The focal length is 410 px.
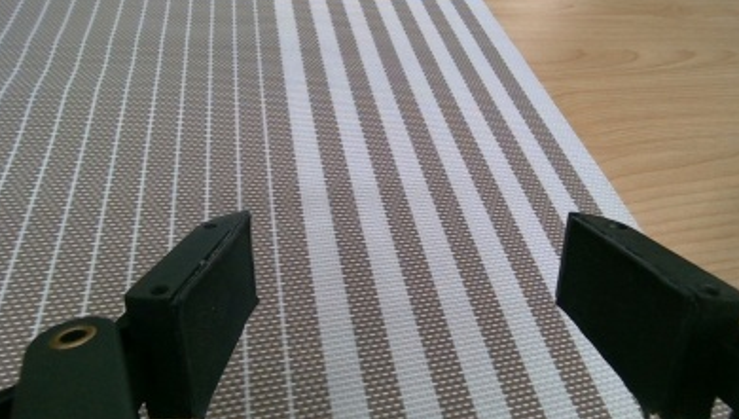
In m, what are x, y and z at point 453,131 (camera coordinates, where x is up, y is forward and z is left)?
(0.040, 0.210, -0.043)

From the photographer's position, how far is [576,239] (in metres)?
0.090

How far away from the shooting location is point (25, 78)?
194mm

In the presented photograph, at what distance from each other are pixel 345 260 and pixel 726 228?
18.4 cm

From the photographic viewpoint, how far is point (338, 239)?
16.3cm

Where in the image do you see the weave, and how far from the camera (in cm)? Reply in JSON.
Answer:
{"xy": [349, 175], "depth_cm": 18.3}

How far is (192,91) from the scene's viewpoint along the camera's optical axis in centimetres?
20.3

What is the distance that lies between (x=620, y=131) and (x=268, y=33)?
0.684ft

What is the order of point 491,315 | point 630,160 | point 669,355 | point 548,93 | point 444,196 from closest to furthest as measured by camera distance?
point 669,355 → point 491,315 → point 444,196 → point 630,160 → point 548,93

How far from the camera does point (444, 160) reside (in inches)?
7.75

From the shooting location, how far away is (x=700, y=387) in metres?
0.066

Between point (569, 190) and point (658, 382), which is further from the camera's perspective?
point (569, 190)

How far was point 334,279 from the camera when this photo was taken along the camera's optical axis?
0.152m

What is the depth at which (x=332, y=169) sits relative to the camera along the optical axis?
7.25 inches

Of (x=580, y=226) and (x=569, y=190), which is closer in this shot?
(x=580, y=226)

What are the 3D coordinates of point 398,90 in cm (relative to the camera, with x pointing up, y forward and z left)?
(6.5, 22.5, -1.6)

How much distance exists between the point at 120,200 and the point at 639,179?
0.240m

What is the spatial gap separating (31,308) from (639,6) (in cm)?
43.3
